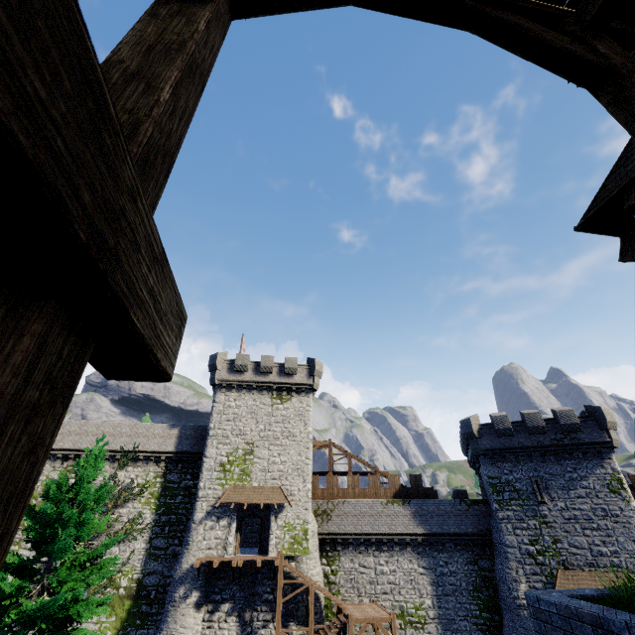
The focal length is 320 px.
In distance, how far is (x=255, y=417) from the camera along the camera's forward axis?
3092cm

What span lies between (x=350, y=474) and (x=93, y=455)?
24.7 m

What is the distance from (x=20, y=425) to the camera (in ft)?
2.34

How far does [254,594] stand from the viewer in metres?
24.3

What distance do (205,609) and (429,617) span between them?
1738 cm

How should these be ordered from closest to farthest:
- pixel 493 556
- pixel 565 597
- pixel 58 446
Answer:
1. pixel 565 597
2. pixel 493 556
3. pixel 58 446

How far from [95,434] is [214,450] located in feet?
39.0

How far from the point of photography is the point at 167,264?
1149mm

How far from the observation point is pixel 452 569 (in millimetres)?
26688

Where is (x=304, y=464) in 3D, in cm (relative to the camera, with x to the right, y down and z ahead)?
(-124, 1363, 2938)

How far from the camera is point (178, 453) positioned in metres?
30.5

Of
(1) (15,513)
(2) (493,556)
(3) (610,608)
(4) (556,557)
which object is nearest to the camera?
(1) (15,513)

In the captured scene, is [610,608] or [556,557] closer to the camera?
[610,608]

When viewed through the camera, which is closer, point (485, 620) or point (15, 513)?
point (15, 513)

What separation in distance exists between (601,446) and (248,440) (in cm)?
2989

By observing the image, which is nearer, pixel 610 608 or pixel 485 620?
pixel 610 608

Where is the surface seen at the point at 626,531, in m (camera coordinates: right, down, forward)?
(22.72, 15.72, 23.34)

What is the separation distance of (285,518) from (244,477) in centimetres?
483

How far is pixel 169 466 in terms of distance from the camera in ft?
99.0

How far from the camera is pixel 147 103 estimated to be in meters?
1.37

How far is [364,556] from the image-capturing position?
27750mm

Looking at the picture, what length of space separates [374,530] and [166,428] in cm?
2182

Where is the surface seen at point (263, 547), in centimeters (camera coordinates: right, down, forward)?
(-448, 1905, 2633)
